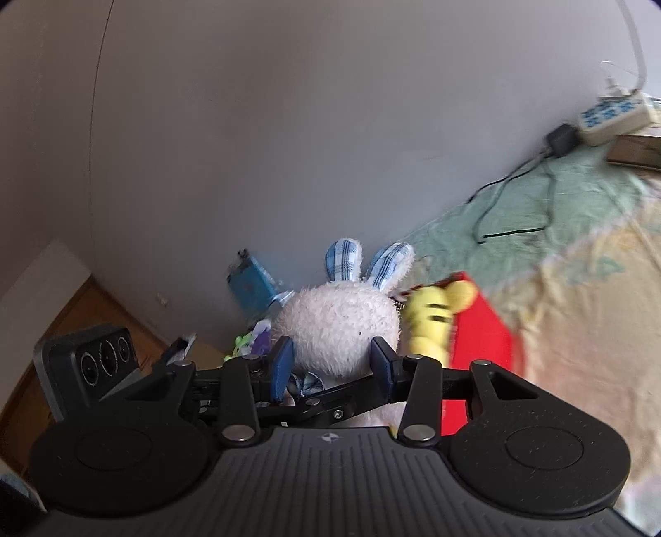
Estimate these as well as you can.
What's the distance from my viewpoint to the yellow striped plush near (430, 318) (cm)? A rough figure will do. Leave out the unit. 25
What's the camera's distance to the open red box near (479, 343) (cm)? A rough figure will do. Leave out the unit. 26
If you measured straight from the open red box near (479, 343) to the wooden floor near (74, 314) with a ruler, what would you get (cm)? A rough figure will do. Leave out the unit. 298
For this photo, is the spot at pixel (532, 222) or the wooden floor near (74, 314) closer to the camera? spot at pixel (532, 222)
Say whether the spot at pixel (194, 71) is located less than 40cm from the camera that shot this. no
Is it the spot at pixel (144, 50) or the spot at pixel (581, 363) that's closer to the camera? spot at pixel (581, 363)
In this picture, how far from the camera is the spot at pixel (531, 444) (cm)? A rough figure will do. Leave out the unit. 5
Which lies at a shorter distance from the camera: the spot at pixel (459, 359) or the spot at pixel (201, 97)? spot at pixel (459, 359)
